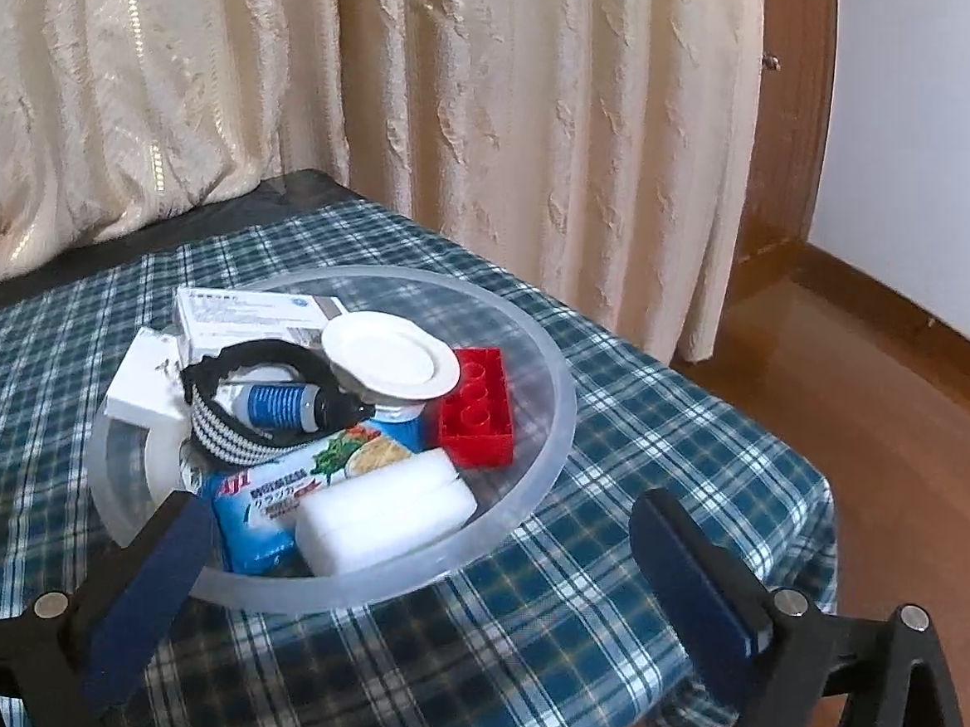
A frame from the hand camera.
### Suppose we store range-from-camera for the red toy brick seen at (476, 419) and the white sponge. Which gets the maximum of the two ranges, the white sponge or the red toy brick seen at (476, 419)?
The red toy brick

### If the right half of the photo were blacked out, could you still see the blue snack packet seen at (270, 510)?
Yes

### Leave the rightmost of the two items and take the other. Which one gets taken, the red toy brick seen at (476, 419) or the blue snack packet seen at (270, 510)?
The blue snack packet

### If the robot collected items in top-down order as shown in the photo, which of the white lid or the blue snack packet seen at (270, 510) would be collected later?
The blue snack packet

